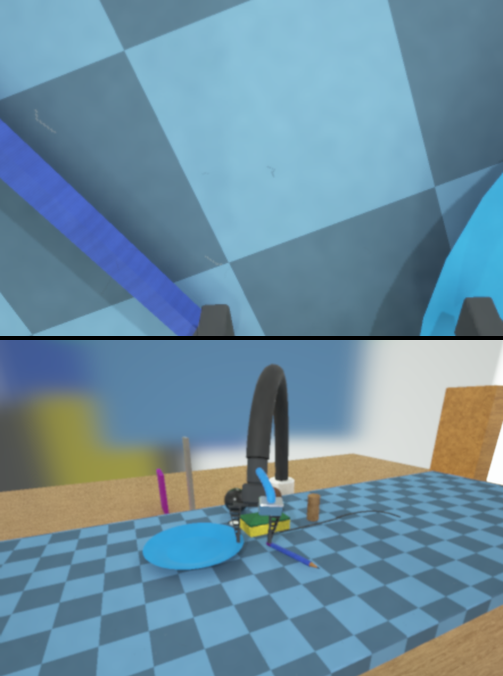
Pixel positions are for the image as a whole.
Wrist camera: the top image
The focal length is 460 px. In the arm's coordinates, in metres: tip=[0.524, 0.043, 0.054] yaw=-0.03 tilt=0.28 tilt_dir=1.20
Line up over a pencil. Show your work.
Pencil: at (57, 200)
Going straight down, the gripper lands at: (331, 276)
Error right in the picture ≈ -0.065 m
Error up in the picture ≈ 0.033 m
Picture right, in the arm's axes = (cos(yaw), sin(yaw)) = (cos(-0.03), sin(-0.03)) = (1.000, -0.030)
Picture up, in the arm's axes = (-sin(yaw), cos(yaw)) = (0.030, 1.000)
Move = error right · picture right + error up · picture up = -0.065 · (1.000, -0.030) + 0.033 · (0.030, 1.000) = (-0.064, 0.035) m
Goal = tip + move = (0.524, 0.043) + (-0.064, 0.035) = (0.460, 0.078) m
Distance to move = √((-0.064)² + 0.035²) = 0.073 m
Lined up already (within 0.02 m)? 0.073 ≥ 0.02, so no
